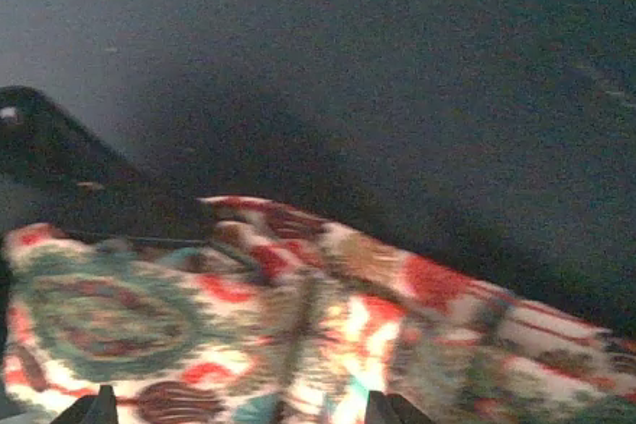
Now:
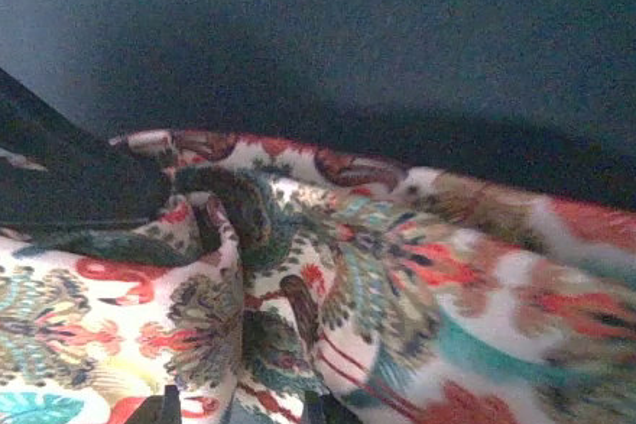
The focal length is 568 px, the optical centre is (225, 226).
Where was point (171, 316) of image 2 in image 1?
moved
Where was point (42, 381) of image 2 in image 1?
moved
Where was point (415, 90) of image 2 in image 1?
[494, 223]
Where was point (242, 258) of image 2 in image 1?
moved
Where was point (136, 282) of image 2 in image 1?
moved
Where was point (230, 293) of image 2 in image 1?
moved
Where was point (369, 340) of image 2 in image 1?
moved
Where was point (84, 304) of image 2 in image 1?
moved
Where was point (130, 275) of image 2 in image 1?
moved
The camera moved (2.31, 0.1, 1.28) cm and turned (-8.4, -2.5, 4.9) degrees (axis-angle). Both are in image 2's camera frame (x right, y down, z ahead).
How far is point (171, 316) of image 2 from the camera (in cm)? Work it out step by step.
Same point in image 1: it moved, so can't triangulate
Depth by eye: about 9.3 cm
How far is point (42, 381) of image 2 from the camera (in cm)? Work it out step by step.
Same point in image 1: it moved, so can't triangulate
Depth by eye: about 10.4 cm
